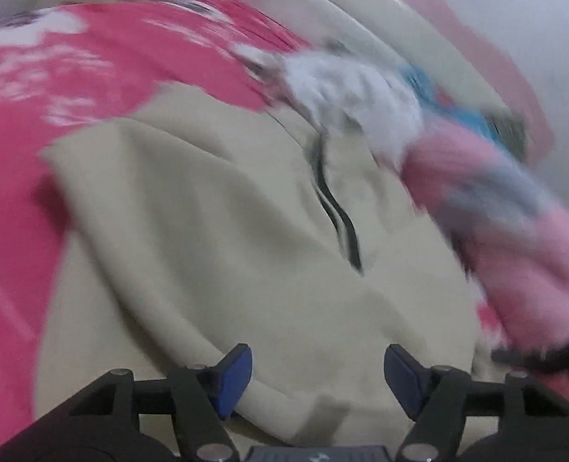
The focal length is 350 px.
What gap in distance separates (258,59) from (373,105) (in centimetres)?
26.8

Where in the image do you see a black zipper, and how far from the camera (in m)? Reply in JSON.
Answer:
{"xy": [339, 221], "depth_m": 0.391}

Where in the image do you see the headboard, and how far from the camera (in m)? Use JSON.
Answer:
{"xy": [409, 30], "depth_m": 1.152}

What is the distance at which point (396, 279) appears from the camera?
355 millimetres

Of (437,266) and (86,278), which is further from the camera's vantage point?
(437,266)

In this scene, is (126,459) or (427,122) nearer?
(126,459)

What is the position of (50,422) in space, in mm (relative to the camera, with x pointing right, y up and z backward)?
(-56, -42, -58)

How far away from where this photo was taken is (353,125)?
545mm

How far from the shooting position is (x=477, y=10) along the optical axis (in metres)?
1.08

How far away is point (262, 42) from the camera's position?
0.90 m

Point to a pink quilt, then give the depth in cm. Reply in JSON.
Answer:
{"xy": [525, 231], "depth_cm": 48.6}

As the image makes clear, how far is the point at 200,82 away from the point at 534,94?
1.50m

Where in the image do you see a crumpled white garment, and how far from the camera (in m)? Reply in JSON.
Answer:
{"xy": [353, 95], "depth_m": 0.540}

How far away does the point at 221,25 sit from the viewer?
0.79 meters

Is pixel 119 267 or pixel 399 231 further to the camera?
pixel 399 231

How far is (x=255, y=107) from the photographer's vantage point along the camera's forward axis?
53.3 centimetres

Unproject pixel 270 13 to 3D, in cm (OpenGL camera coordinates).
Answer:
(-7.8, 85.5, -117.6)

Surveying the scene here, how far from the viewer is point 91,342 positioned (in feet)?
0.51

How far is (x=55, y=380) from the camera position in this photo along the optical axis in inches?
5.30

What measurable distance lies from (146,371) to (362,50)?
1.36 meters

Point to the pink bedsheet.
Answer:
(12,147)

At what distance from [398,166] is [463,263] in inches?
8.54

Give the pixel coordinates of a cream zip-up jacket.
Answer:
[231, 231]
